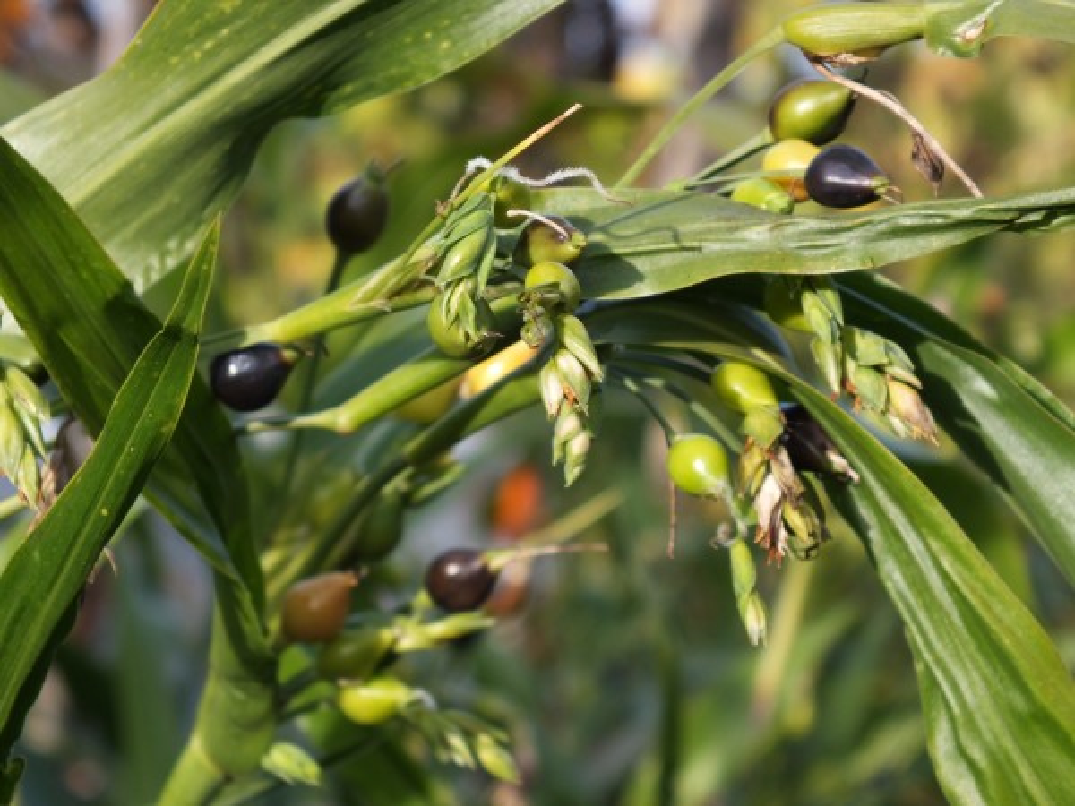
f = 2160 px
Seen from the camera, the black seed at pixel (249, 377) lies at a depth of 22.6 cm.
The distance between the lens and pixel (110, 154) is 24.5 cm.
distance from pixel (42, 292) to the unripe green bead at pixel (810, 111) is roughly 8.2 cm
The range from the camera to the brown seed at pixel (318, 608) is 25.0 cm.
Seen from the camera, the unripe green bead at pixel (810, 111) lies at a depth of 22.9 cm.
